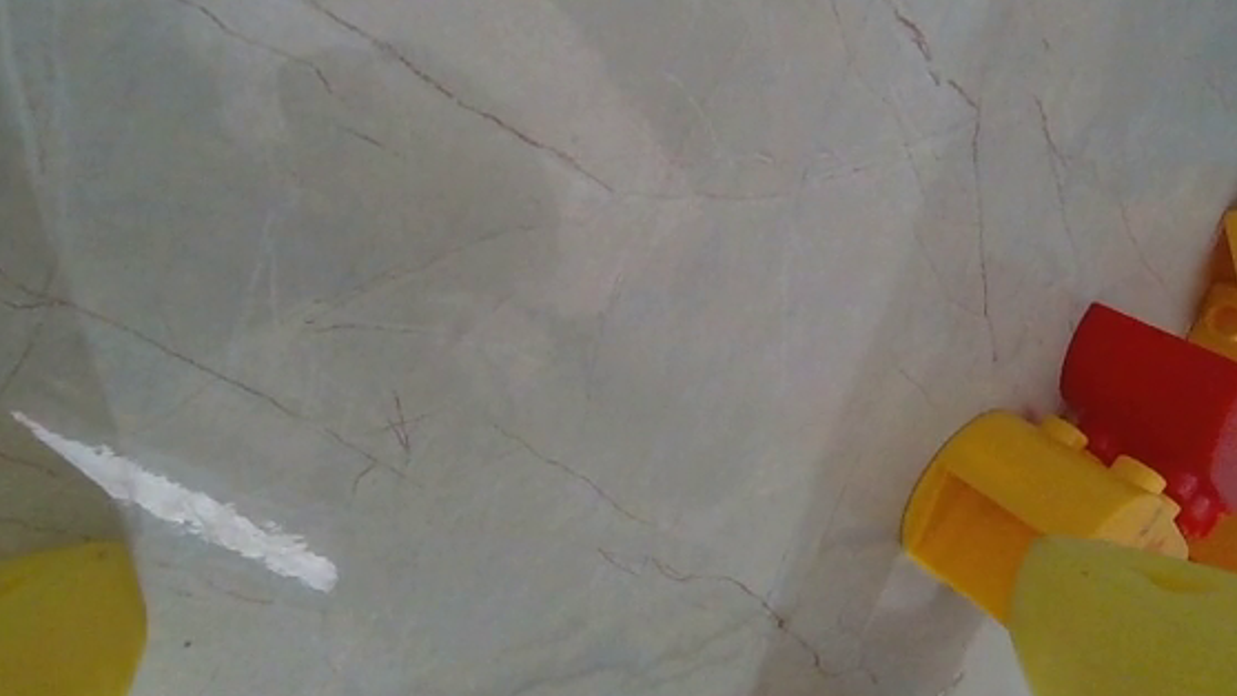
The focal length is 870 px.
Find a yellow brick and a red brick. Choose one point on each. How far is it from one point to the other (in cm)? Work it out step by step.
Yellow brick: at (1003, 499), depth ~ 16.5 cm
Red brick: at (1169, 400), depth ~ 17.2 cm
Difference across the image ~ 4.1 cm
Depth difference = 17.2 - 16.5 = 0.7 cm
Total distance = sqrt(difference across the image**2 + depth difference**2) = sqrt(4.1**2 + 0.7**2) = 4.2 cm
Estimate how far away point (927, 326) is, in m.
0.158
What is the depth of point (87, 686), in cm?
8.4
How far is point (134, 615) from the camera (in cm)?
9.2
